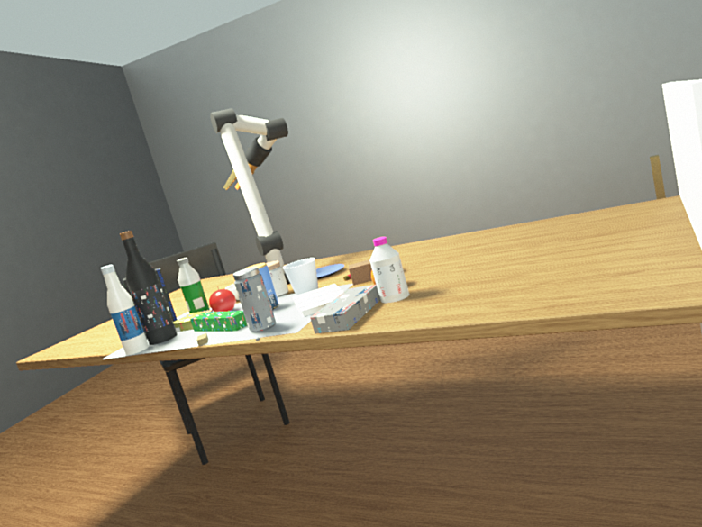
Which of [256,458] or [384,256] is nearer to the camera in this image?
[384,256]

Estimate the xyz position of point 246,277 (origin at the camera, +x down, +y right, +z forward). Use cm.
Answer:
(3.1, -23.8, 120.1)

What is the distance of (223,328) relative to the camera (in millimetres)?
1324

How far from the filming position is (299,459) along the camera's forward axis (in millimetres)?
2053

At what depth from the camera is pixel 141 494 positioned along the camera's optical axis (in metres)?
2.128

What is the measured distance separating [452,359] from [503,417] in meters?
0.634

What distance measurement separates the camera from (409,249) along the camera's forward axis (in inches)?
67.59

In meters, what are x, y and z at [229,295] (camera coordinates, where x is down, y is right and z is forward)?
(0.093, -0.347, 1.508)

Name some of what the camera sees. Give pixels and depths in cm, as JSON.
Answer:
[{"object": "plate", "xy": [328, 270], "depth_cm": 172.5}, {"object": "jar", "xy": [254, 299], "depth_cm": 120.9}, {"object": "bottle", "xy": [123, 314], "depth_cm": 133.5}]

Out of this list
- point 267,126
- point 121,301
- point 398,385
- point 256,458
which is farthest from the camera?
point 398,385

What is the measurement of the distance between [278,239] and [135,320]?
51.3cm

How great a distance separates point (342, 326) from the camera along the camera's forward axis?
1.066 metres

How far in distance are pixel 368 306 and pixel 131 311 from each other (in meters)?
0.628

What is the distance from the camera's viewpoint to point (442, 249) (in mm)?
1591

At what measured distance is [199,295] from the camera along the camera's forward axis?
4.993ft

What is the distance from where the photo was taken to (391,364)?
272.8cm

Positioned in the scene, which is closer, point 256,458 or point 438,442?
point 438,442

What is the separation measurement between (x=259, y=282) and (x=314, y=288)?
26.8cm
